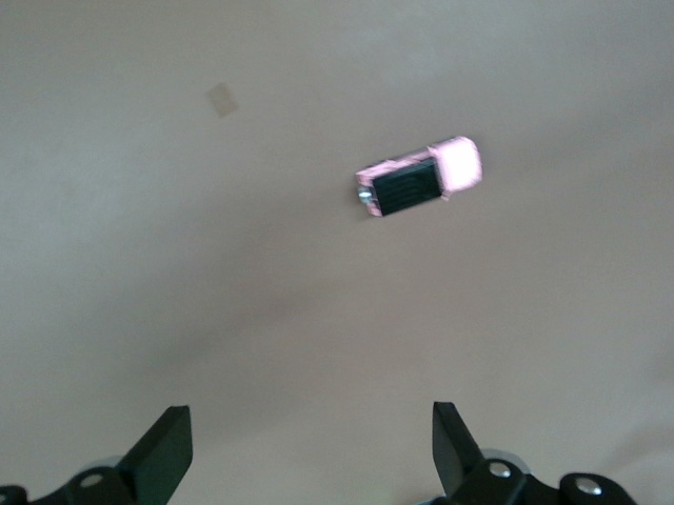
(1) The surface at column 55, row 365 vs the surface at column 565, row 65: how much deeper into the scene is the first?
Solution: about 105 mm
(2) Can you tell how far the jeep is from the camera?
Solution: about 449 mm
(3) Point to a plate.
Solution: no plate in this image
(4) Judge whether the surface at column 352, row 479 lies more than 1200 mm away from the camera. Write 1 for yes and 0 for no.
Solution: 0
